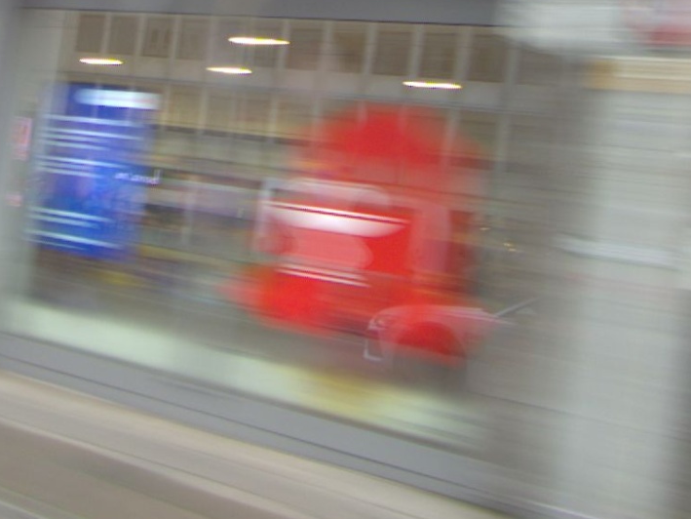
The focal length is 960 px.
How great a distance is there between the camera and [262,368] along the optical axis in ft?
20.4

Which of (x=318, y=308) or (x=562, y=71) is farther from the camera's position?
(x=318, y=308)

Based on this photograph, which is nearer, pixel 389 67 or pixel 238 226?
pixel 238 226

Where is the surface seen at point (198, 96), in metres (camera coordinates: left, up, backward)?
(2.02, 2.16, -13.02)

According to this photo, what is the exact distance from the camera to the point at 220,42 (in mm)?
9618

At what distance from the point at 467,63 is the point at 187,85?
5.09 m

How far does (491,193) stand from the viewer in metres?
12.1

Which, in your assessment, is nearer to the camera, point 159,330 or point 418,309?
point 418,309

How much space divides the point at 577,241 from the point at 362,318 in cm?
208

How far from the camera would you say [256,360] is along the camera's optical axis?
6.29 meters

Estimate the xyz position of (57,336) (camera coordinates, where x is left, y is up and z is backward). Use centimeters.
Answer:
(209, -55, -679)

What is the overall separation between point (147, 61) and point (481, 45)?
4658 mm

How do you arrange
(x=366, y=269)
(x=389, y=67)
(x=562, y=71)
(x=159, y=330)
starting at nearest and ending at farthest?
(x=562, y=71) < (x=366, y=269) < (x=159, y=330) < (x=389, y=67)

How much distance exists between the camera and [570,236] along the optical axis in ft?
18.0

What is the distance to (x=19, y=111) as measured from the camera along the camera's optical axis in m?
6.75

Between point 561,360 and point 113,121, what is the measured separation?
3.40 metres

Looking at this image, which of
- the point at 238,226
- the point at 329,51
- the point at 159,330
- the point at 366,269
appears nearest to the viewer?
the point at 366,269

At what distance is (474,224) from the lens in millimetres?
11894

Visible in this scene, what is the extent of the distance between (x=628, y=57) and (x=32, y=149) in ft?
14.0

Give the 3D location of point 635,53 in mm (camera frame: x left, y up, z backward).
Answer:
(-1338, 950, -4909)

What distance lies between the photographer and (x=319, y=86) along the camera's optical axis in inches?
468

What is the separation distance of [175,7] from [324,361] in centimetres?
252

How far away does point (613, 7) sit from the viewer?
17.1 ft
